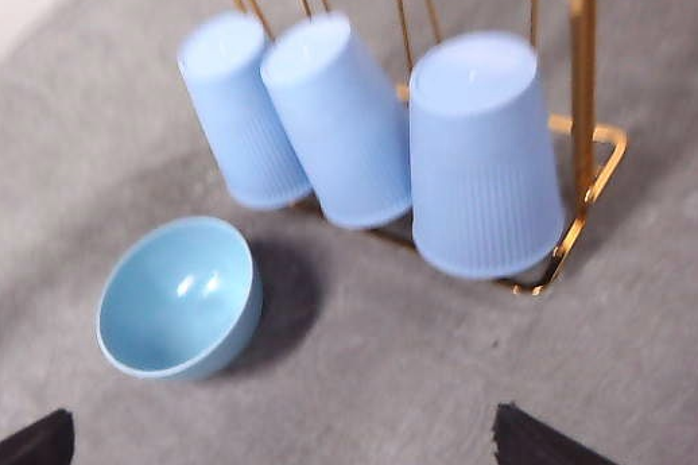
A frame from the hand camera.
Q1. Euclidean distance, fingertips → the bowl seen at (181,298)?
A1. 34.2cm.

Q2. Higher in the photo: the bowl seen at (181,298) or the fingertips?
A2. The bowl seen at (181,298).

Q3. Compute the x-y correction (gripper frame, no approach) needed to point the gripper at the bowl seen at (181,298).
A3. Left 7.8cm, down 10.5cm.

